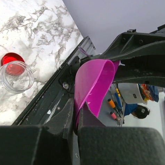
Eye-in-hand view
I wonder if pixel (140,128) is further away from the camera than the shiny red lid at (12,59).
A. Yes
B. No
B. No

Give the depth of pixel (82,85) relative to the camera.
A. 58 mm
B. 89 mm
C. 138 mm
C. 138 mm

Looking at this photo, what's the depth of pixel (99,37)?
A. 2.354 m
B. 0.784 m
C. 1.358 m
B. 0.784 m

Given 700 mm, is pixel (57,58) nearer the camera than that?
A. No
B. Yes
B. Yes

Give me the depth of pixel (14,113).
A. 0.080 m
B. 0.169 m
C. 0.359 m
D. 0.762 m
C. 0.359 m

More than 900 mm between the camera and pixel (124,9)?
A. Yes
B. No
B. No

